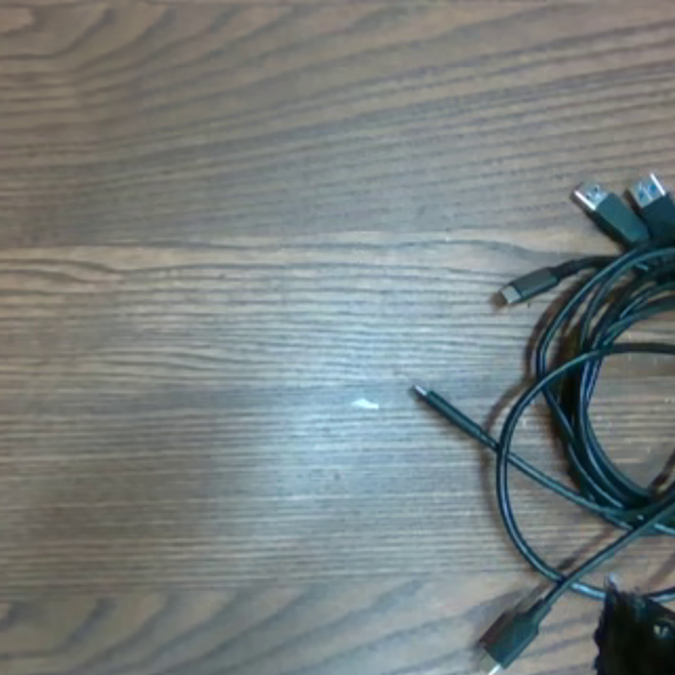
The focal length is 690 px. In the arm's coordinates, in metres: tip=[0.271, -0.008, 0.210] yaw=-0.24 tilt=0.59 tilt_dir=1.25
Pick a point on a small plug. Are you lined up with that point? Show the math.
Small plug: at (514, 631)
Spot straight below the gripper: (251, 517)
Error right in the image ≈ 0.116 m
Error up in the image ≈ -0.049 m
Image right, in the arm's axes = (cos(yaw), sin(yaw)) = (cos(-0.24), sin(-0.24)) = (0.971, -0.238)
Image up, in the arm's axes = (-sin(yaw), cos(yaw)) = (0.238, 0.971)
Move = error right × image right + error up × image up = 0.116 × (0.971, -0.238) + (-0.049) × (0.238, 0.971) = (0.101, -0.075) m
New position = tip + move = (0.271, -0.008) + (0.101, -0.075) = (0.372, -0.083) m
Distance to move = √(0.101² + (-0.075)²) = 0.126 m
Lined up (within 0.02 m)? 0.126 ≥ 0.02, so no
